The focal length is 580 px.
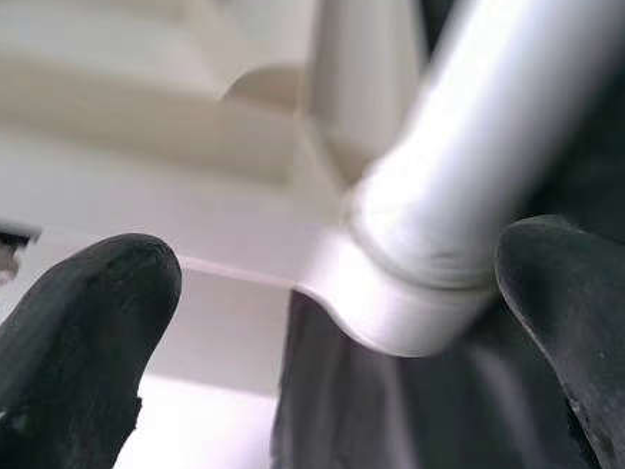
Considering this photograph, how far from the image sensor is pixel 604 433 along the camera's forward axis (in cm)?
7.5

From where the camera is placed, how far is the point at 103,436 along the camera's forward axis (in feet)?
0.241

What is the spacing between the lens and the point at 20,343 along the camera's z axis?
0.063m

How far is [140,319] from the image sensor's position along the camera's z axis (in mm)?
87

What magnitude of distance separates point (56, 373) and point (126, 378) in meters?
0.018

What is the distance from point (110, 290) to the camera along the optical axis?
0.077m

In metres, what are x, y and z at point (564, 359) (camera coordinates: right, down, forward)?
(0.036, 0.018, 0.084)

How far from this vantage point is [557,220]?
0.320ft

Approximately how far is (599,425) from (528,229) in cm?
3.3

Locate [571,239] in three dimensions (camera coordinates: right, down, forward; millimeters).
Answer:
(37, 1, 85)

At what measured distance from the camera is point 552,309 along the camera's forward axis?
8.5 cm

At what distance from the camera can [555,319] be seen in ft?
0.278

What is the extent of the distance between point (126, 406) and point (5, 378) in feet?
0.080

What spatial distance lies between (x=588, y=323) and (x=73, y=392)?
6.5cm

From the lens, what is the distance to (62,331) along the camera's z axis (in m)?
0.066

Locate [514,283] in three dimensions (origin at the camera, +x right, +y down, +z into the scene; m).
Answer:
(0.034, 0.008, 0.099)
